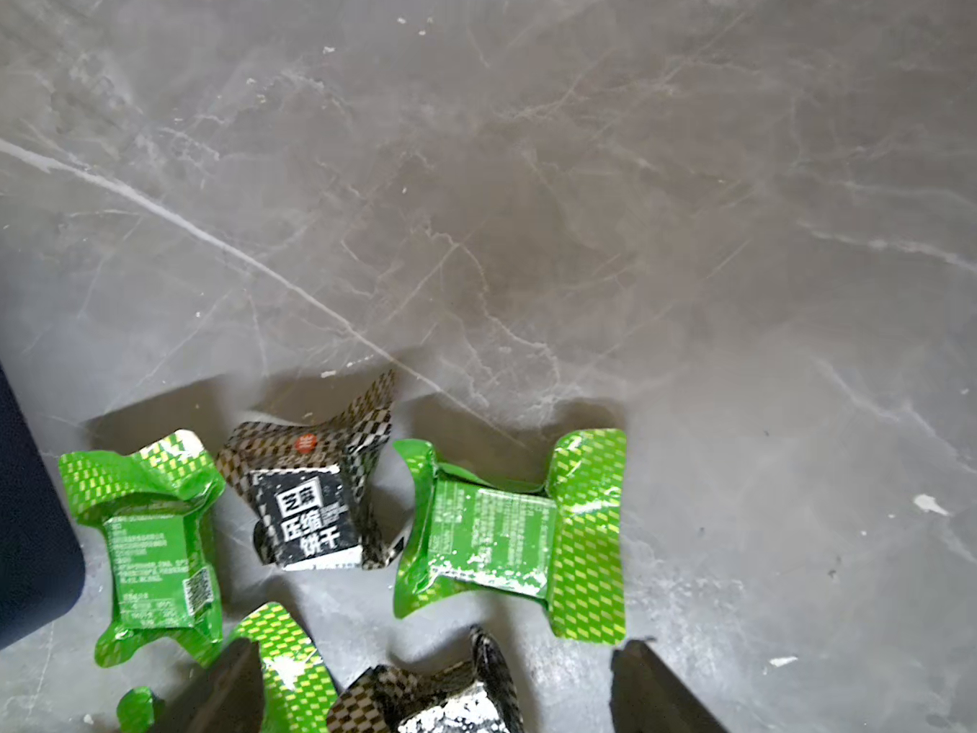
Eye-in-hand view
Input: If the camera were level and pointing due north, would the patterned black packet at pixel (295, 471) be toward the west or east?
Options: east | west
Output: west
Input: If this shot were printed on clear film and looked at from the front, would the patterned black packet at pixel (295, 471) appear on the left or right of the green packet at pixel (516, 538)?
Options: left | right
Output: left
